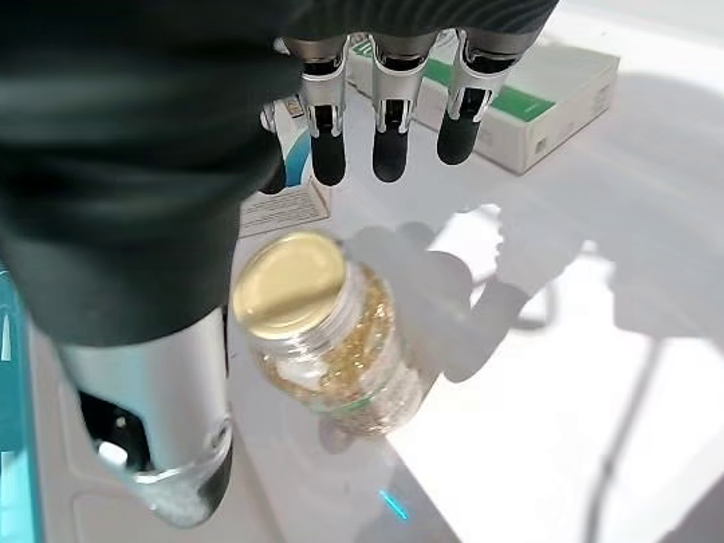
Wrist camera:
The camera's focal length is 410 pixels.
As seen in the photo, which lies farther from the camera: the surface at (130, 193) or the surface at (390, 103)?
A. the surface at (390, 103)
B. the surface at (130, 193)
A.
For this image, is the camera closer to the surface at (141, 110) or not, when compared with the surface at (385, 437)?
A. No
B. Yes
B.
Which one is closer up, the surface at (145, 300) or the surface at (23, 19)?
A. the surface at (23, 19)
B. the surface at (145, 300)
A.
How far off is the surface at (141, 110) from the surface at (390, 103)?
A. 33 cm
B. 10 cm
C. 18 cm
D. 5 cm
B.
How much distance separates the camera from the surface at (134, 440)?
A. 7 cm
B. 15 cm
A.
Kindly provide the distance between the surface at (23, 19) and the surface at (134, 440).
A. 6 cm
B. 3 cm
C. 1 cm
A.
